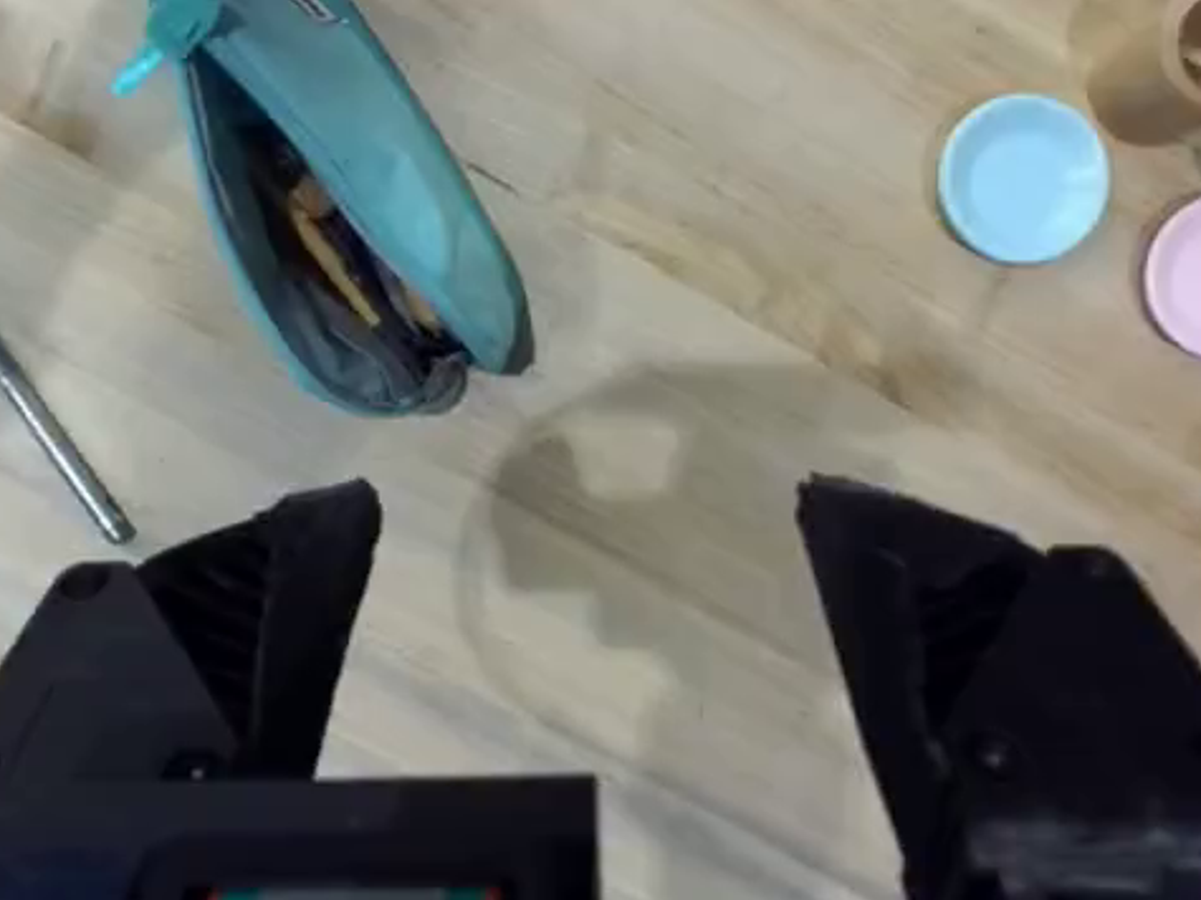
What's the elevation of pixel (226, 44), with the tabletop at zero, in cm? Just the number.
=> 8.8
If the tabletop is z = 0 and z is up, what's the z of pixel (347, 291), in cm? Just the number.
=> 3.0
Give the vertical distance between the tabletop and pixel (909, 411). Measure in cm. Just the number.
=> 0.0
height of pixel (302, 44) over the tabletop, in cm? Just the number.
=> 7.5
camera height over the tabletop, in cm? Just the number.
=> 45.7
